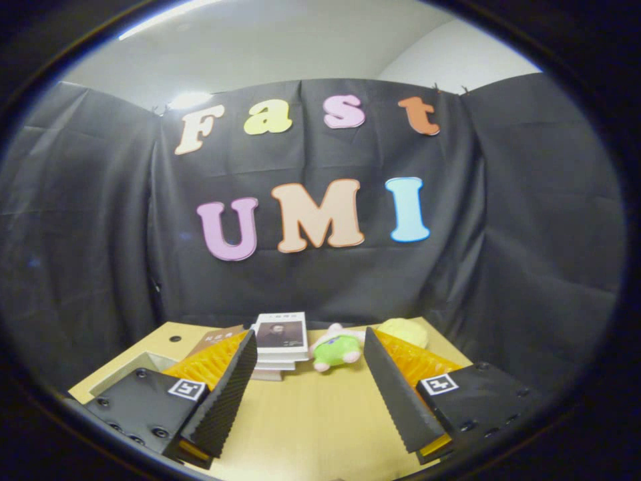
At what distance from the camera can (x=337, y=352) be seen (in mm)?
514

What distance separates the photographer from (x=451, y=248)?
86.1 cm

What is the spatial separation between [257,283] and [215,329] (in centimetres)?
30.4

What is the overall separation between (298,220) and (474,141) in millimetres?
1000

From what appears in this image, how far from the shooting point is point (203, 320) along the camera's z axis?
933 mm

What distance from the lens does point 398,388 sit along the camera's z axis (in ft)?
0.24

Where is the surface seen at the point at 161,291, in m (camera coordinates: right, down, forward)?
(-0.819, 0.294, 0.884)

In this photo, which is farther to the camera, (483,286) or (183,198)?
(183,198)

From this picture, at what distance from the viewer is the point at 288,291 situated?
0.94 m

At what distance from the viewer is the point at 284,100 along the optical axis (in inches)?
35.07

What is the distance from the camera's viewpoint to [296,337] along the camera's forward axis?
56.2cm

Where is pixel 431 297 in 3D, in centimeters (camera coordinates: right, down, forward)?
(49.7, 28.6, 86.2)

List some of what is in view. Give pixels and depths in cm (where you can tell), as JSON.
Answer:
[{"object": "wooden table", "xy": [314, 428]}, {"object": "green plush toy", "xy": [336, 351], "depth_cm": 51.8}]

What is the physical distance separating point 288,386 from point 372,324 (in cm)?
53.9

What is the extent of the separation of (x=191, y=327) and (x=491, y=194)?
150.4cm

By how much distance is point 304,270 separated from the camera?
92.5cm
